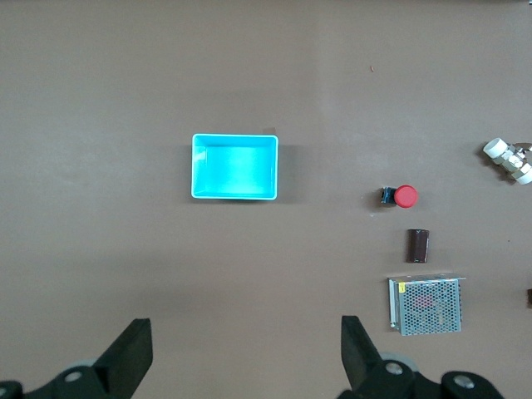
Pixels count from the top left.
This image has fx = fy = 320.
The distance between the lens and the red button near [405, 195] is 53 centimetres.
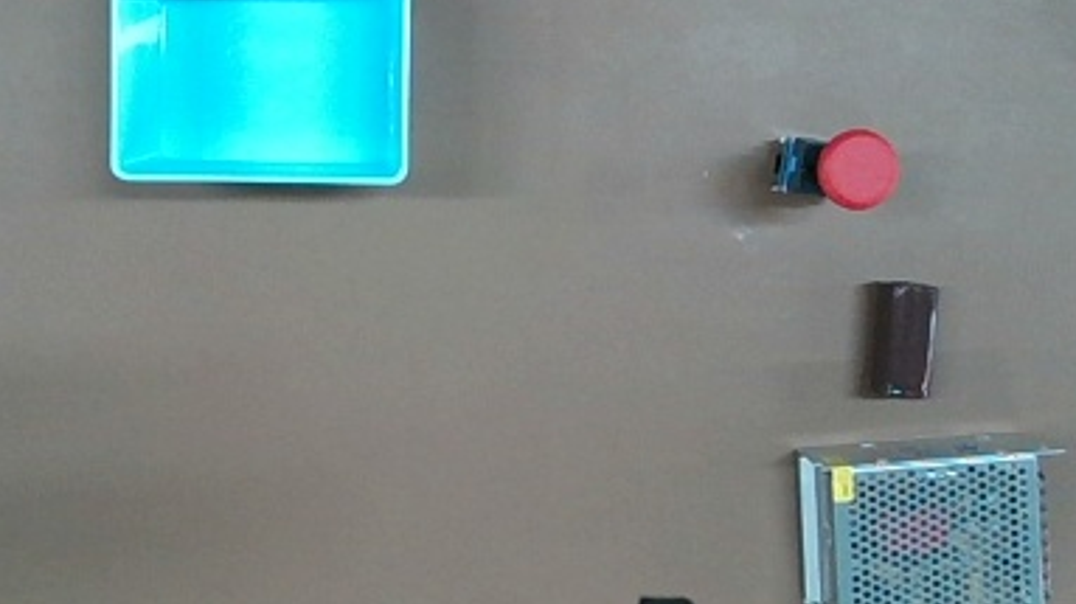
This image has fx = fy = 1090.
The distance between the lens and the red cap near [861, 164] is 51 centimetres.
